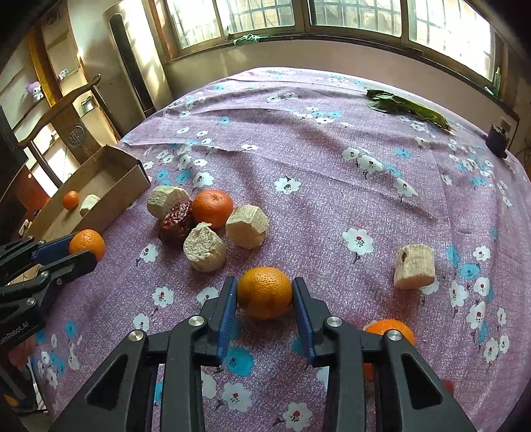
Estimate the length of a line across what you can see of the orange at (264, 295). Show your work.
Real span ~ 3.0 cm
Edges: (264, 266), (264, 319)
Span in pixels = 319 - 266 = 53 px
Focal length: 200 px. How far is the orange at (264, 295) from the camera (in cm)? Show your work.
Distance = focal length * real span / span in pixels = 200 * 3.0 / 53 = 11.3 cm
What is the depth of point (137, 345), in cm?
5.8
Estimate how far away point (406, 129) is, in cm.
22.9
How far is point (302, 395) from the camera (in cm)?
9.1
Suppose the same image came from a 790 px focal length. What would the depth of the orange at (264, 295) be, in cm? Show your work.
Distance = focal length * real span / span in pixels = 790 * 3.0 / 53 = 44.7 cm
